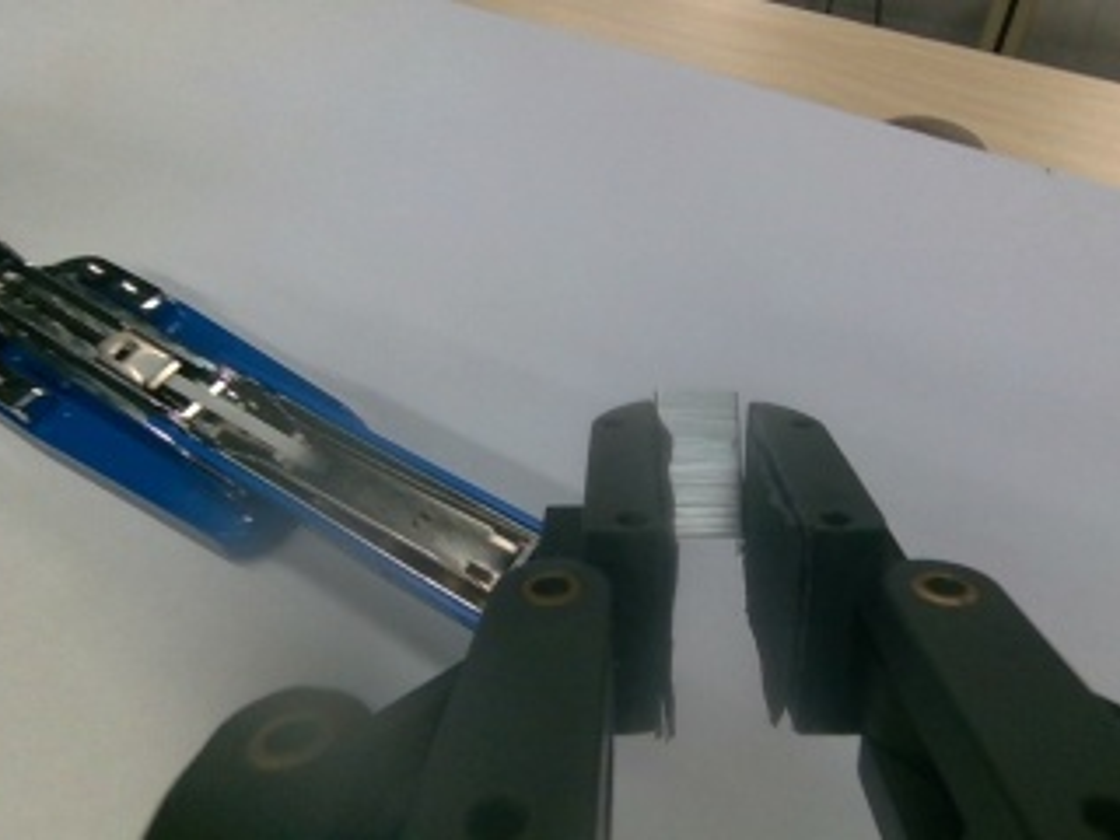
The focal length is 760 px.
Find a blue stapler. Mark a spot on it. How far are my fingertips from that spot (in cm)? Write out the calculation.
Where the fingertips would meet: pixel (692, 463), depth ≈ 11.2 cm
Blue stapler: pixel (110, 372), depth ≈ 20.3 cm
Forward = object depth − fingertip depth = 20.3 − 11.2 = 9.1 cm
Right of the fingertips ≈ -14.9 cm
Down from the fingertips ≈ -1.9 cm
Total distance = √(forward² + right² + down²) = √(9.1² + (-14.9)² + (-1.9)²) = 17.6 cm
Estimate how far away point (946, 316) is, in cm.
23.1
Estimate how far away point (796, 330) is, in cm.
23.2
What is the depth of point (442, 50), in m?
0.34
